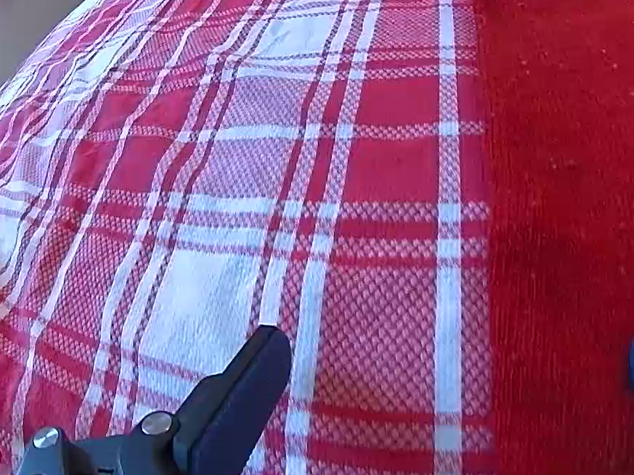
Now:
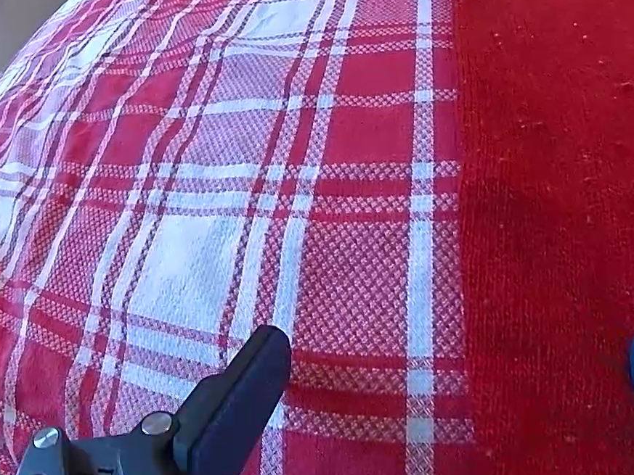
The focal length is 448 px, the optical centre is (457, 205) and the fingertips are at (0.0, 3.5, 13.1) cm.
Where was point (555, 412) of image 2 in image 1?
[580, 466]
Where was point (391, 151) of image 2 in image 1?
[416, 190]
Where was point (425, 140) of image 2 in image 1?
[452, 178]
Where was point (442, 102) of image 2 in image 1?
[469, 136]
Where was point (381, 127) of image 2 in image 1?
[404, 162]
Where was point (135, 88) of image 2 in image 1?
[144, 108]
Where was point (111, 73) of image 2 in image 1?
[119, 90]
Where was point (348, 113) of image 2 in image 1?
[369, 145]
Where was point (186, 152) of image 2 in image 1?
[197, 182]
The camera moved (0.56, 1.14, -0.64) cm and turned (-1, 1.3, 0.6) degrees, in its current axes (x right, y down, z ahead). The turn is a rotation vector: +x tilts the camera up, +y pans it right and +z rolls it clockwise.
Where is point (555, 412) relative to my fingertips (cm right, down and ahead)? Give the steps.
Same point in image 1: (580, 466)
Lens distortion: too large to triangulate
Depth: about 9.9 cm
Right of the camera: about 2.4 cm
Down from the camera: about 5.1 cm
Offset = (right, down, depth) - fingertips = (2.4, 5.1, 9.9) - (0.0, 3.5, 13.1) = (2.4, 1.6, -3.2) cm
Would closing now pinch that exact spot? maybe
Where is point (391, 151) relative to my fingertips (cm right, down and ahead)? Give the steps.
Same point in image 1: (416, 190)
Lens distortion: small
Corrected for the turn = (416, 190) rotated by (1, -1.3, -0.6) degrees = (405, 183)
Shift in y = 183 - 151 = 32 px
Pixels from centre = 183 - 205 = -22 px
Depth = (focal length * move down - pixels from centre * move ahead) / shift = (448 * 1.14 - (-22) * (-0.64)) / 32 = (510.72 - 14.08) / 32 = 496.64 / 32 = 15.5 cm
Right of the camera = (x - centre x) * depth / focal length = (391 - 457) * 15.5 / 448 = -2.3 cm
Down from the camera = (y - centre y) * depth / focal length = (151 - 205) * 15.5 / 448 = -1.9 cm
Offset = (right, down, depth) - fingertips = (-2.3, -1.9, 15.5) - (0.0, 3.5, 13.1) = (-2.3, -5.4, 2.4) cm
Would closing now pinch that exact spot? no
